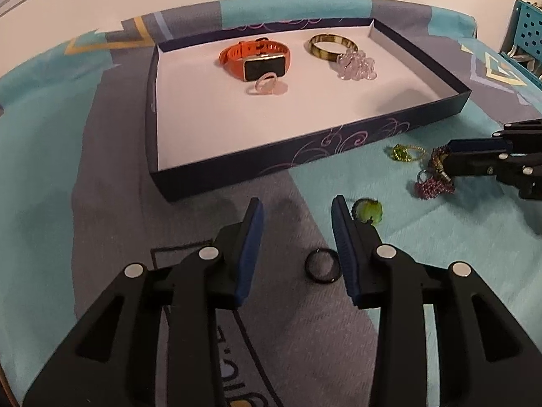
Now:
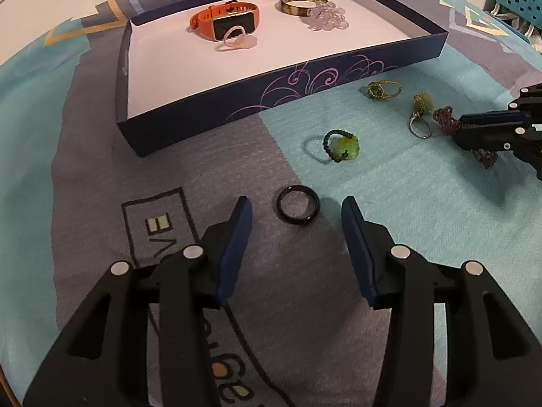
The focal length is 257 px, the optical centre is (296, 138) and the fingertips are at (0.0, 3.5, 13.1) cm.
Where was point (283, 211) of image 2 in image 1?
[310, 271]
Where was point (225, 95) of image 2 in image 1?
[259, 155]
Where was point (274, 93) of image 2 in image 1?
[306, 153]
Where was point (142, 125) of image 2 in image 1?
[174, 176]
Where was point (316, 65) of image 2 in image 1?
[349, 129]
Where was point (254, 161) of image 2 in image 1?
[284, 220]
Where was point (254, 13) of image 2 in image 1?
[286, 56]
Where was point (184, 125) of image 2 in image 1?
[215, 178]
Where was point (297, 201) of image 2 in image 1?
[322, 262]
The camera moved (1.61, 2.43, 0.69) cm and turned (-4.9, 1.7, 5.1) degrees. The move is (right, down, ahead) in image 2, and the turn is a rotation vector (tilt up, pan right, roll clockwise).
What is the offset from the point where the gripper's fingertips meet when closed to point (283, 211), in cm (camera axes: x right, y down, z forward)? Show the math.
In image 1: (310, 271)
Lens distortion: too large to triangulate
Depth ~ 12.7 cm
Right of the camera = (x - centre x) * depth / focal length = (283 - 296) * 12.7 / 257 = -0.6 cm
Down from the camera = (y - centre y) * depth / focal length = (211 - 138) * 12.7 / 257 = 3.6 cm
From the fingertips = (right, down, depth) - fingertips = (-0.6, 3.6, 12.7) - (0.0, 3.5, 13.1) = (-0.6, 0.1, -0.4) cm
Between the fingers? yes
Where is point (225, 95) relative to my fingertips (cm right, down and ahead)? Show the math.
In image 1: (259, 155)
Lens distortion: small
Corrected for the turn = (259, 155) rotated by (4.9, -1.7, -5.1) degrees = (252, 137)
Parallax in y = 137 - 95 = 42 px
Pixels from centre = 137 - 138 = -1 px
Depth = (focal length * move down - pixels from centre * move ahead) / parallax = (257 * 2.43 - (-1) * 0.69) / 42 = (624.51 - (-0.69)) / 42 = 625.2 / 42 = 14.9 cm
Right of the camera ~ -4.3 cm
Down from the camera ~ -2.6 cm
From the fingertips = (right, down, depth) - fingertips = (-4.3, -2.6, 14.9) - (0.0, 3.5, 13.1) = (-4.3, -6.1, 1.8) cm
Between the fingers? no
